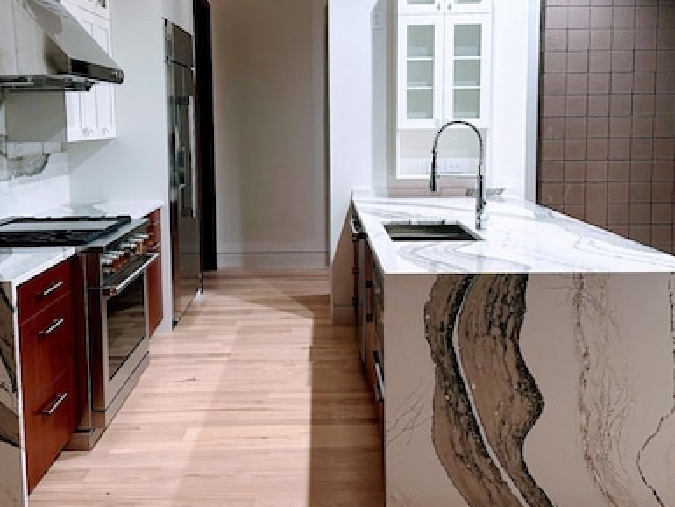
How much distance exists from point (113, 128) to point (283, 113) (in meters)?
2.43

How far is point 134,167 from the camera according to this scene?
4.34 m

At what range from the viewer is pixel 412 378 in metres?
2.27

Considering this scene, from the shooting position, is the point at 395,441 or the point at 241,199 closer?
the point at 395,441

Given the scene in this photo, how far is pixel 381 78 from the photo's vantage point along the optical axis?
4.44 m

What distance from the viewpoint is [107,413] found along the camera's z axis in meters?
3.07

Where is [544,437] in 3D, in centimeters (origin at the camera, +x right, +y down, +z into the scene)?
(65, 58, 230)

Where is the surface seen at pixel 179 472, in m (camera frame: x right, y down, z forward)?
(-0.61, 0.84, 2.76)

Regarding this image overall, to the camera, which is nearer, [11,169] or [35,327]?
[35,327]

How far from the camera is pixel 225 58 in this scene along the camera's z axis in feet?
20.7

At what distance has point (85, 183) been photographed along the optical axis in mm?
4359

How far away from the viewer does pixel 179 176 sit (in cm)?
465

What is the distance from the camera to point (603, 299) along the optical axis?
2.23 m

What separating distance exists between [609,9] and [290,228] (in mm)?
3316

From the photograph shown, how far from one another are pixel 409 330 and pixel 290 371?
1.70m

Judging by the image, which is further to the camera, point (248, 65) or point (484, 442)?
point (248, 65)

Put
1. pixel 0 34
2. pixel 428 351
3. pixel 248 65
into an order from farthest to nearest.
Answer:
pixel 248 65
pixel 0 34
pixel 428 351

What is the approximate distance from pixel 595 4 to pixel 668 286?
163 inches

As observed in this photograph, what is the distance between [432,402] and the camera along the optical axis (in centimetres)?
228

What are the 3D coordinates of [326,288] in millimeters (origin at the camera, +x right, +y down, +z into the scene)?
(-87, 271, 5609)

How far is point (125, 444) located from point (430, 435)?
139cm

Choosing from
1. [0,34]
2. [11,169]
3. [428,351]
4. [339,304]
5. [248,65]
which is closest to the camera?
[428,351]

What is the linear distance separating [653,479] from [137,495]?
1.76m
